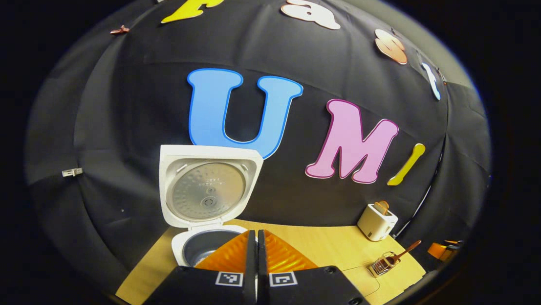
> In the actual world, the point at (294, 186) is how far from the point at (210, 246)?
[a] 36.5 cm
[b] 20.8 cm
a
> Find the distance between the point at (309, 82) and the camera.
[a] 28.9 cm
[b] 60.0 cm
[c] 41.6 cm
c
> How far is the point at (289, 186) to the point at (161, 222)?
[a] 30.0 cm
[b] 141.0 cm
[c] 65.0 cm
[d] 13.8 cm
c
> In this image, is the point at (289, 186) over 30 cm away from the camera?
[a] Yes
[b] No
a
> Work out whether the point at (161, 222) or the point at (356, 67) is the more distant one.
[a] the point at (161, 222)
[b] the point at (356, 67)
a
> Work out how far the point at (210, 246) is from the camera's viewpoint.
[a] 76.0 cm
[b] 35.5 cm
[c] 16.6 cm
b
